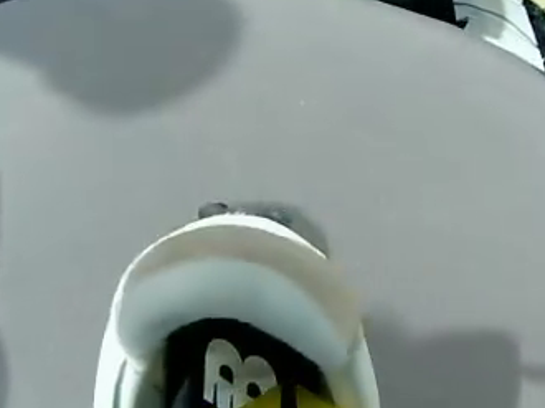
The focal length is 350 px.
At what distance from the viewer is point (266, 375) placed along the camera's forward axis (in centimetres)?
10.8

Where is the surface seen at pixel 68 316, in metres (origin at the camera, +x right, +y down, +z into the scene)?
(-0.114, 0.056, 0.162)

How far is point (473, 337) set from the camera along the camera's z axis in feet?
0.52

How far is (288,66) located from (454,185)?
4.96 inches

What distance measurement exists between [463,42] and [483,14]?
1.663 feet

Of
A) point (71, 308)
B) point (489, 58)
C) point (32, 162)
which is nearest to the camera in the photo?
point (71, 308)

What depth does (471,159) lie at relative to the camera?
194mm

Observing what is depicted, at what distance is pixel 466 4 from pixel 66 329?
0.81 metres

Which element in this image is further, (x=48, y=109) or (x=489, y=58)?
(x=489, y=58)

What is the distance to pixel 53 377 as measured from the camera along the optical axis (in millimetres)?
150

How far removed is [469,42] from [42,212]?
1.080ft

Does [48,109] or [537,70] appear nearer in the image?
[48,109]

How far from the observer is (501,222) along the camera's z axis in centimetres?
18.1

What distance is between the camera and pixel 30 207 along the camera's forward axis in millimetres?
182

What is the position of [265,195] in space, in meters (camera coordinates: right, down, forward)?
(-0.004, -0.004, 0.184)

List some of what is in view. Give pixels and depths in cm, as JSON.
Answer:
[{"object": "dark insole", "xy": [222, 367], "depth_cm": 11.2}]

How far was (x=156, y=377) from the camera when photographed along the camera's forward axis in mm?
112

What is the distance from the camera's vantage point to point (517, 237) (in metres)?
0.18
